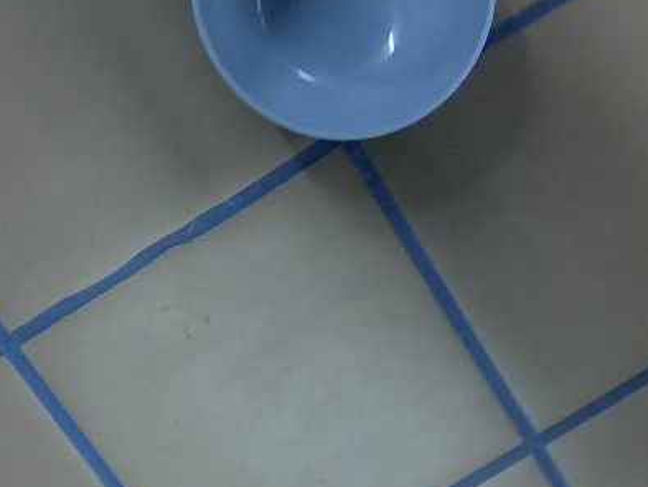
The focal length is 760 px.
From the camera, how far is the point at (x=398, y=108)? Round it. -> 0.41 m.
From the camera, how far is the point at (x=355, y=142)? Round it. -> 0.46 m.
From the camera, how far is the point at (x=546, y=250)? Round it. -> 0.48 m.
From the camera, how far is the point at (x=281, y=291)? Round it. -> 0.47 m.
